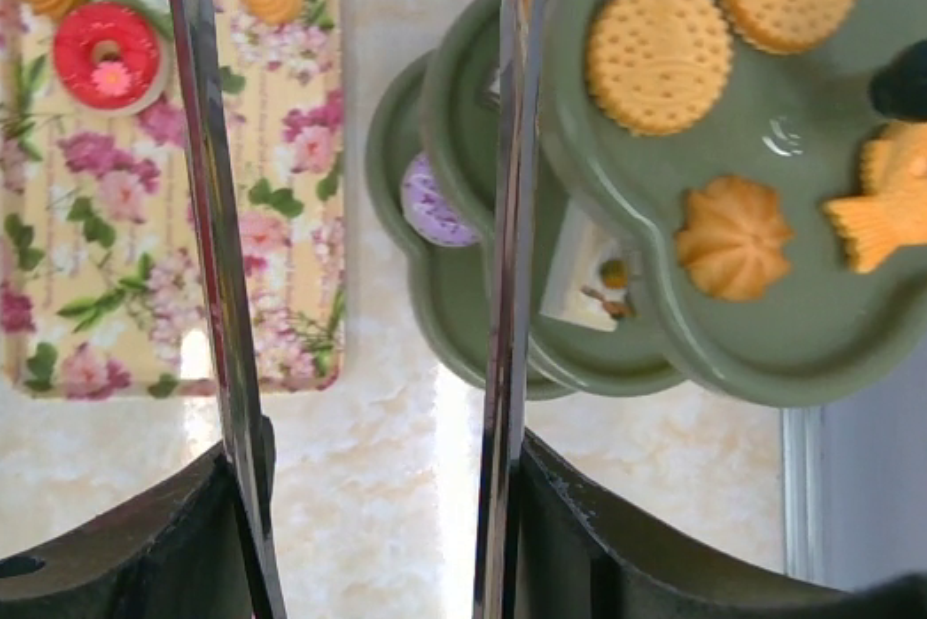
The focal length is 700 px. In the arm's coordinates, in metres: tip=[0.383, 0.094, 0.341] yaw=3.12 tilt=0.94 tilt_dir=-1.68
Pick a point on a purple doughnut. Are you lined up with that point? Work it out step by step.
Purple doughnut: at (429, 215)
Spot straight below the gripper: (330, 394)
Error right in the picture ≈ 0.060 m
Error up in the picture ≈ 0.114 m
Picture right, in the arm's axes = (cos(yaw), sin(yaw)) = (cos(3.12), sin(3.12)) = (-1.000, 0.022)
Picture up, in the arm's axes = (-sin(yaw), cos(yaw)) = (-0.022, -1.000)
Move = error right × picture right + error up × picture up = 0.060 × (-1.000, 0.022) + 0.114 × (-0.022, -1.000) = (-0.063, -0.113) m
New position = tip + move = (0.383, 0.094) + (-0.063, -0.113) = (0.320, -0.019) m
Length of the move = √((-0.063)² + (-0.113)²) = 0.129 m
Lined up (within 0.02 m)? 0.129 ≥ 0.02, so no
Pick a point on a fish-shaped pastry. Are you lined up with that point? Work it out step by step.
Fish-shaped pastry: at (915, 167)
Spot straight below the gripper: (330, 394)
Error right in the picture ≈ 0.188 m
Error up in the picture ≈ 0.084 m
Picture right, in the arm's axes = (cos(yaw), sin(yaw)) = (cos(3.12), sin(3.12)) = (-1.000, 0.022)
Picture up, in the arm's axes = (-sin(yaw), cos(yaw)) = (-0.022, -1.000)
Move = error right × picture right + error up × picture up = 0.188 × (-1.000, 0.022) + 0.084 × (-0.022, -1.000) = (-0.190, -0.080) m
New position = tip + move = (0.383, 0.094) + (-0.190, -0.080) = (0.193, 0.014) m
Length of the move = √((-0.190)² + (-0.080)²) = 0.206 m
Lined up (within 0.02 m)? 0.206 ≥ 0.02, so no
